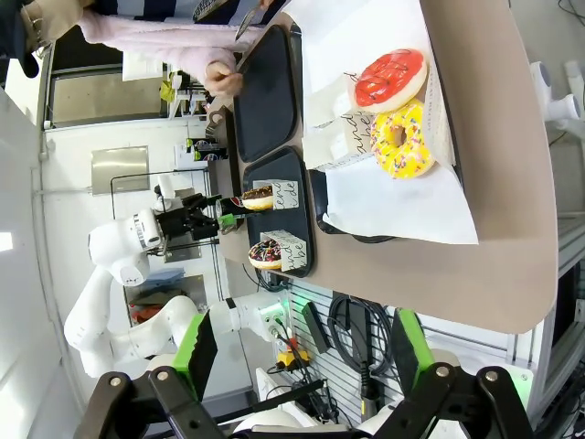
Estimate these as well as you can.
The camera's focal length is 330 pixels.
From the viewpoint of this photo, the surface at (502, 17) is 22.5 cm away.
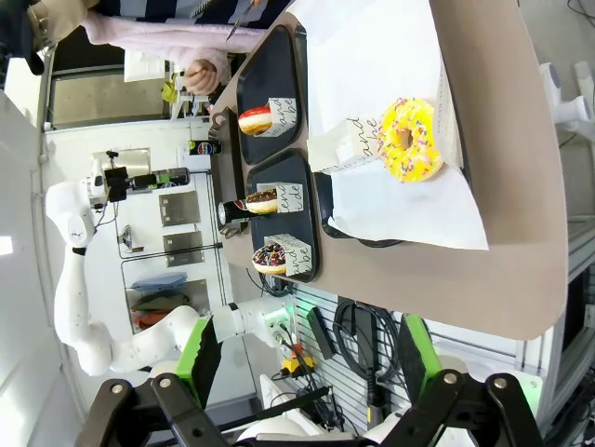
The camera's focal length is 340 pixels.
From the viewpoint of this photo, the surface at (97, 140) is 227.7 cm away.
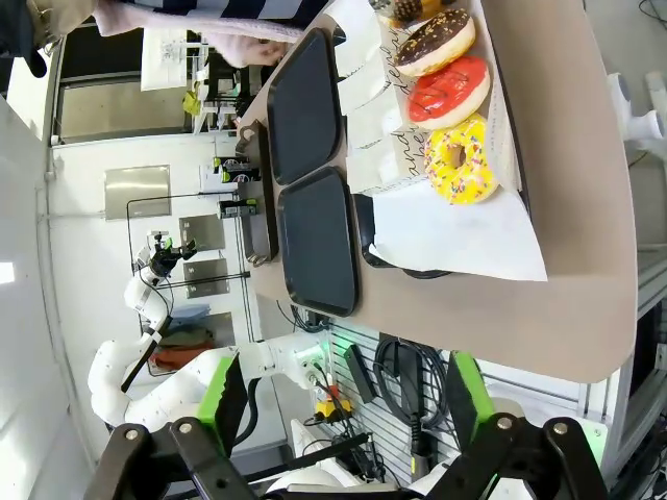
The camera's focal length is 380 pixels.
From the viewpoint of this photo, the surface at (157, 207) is 265.0 cm away.
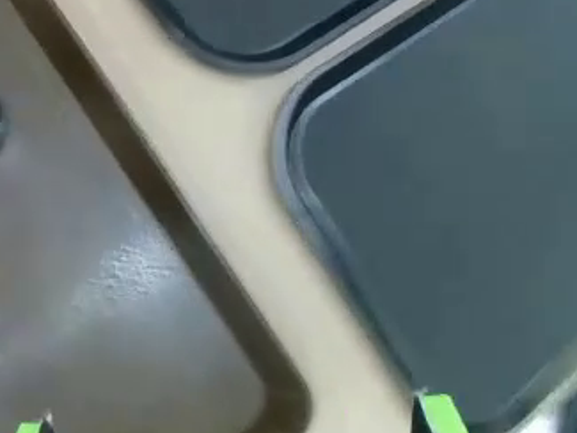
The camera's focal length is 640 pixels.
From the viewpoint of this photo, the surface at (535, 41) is 43.0 cm away.
